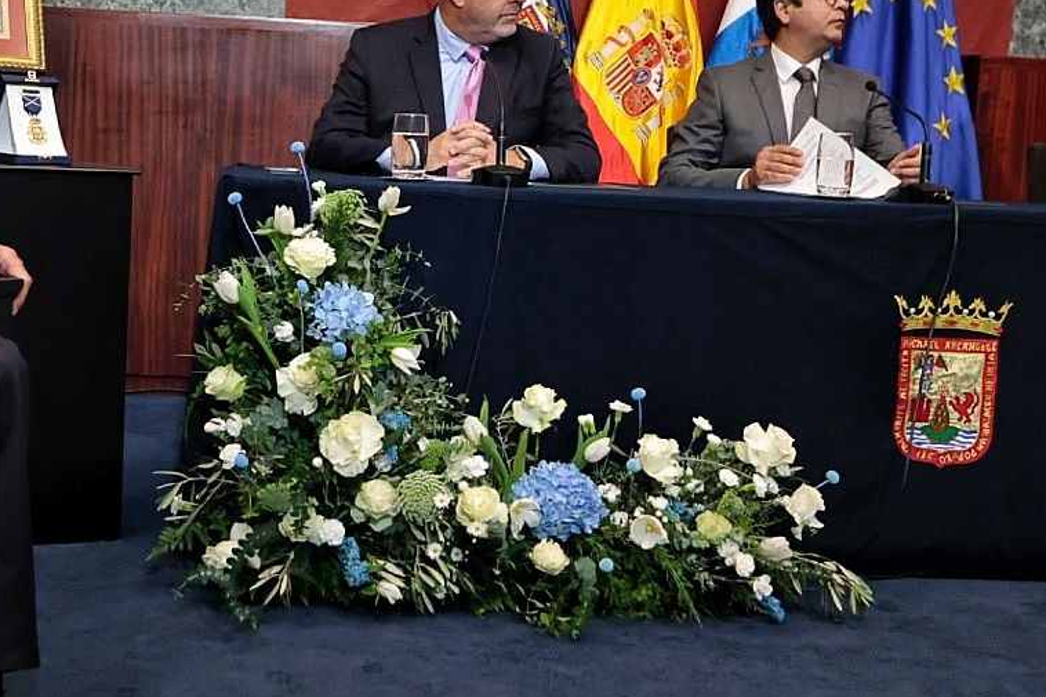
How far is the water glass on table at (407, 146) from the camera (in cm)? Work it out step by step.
Opposite edges: (412, 112), (406, 179)
Physical span ≈ 12.5 cm
Apparent span = √((412 − 406)² + (179 − 112)²) = 67 px
Focal length ≈ 1530 px
Distance from the camera = focal length × physical span / apparent span = 1530 × 12.5 / 67 = 285.4 cm
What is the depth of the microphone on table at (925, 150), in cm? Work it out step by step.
Opposite edges: (916, 111), (919, 203)
Physical span ≈ 17.2 cm
Apparent span = √((919 − 916)² + (203 − 111)²) = 92 px
Distance from the camera = focal length × physical span / apparent span = 1530 × 17.2 / 92 = 286.0 cm
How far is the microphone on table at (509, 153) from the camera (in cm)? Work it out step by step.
Opposite edges: (485, 52), (480, 182)
Physical span ≈ 23.9 cm
Apparent span = √((485 − 480)² + (182 − 52)²) = 130 px
Distance from the camera = focal length × physical span / apparent span = 1530 × 23.9 / 130 = 281.3 cm
